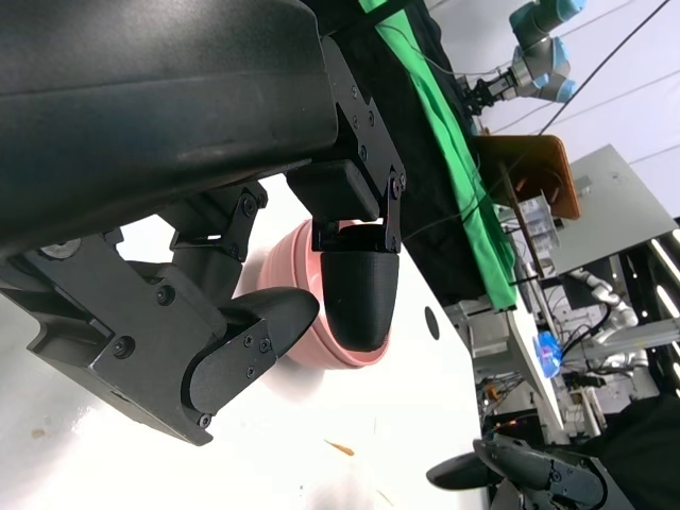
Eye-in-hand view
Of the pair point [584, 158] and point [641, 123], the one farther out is point [641, 123].
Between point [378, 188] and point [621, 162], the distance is 178 centimetres.
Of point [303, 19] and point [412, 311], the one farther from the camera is point [412, 311].
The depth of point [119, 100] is 6 centimetres.
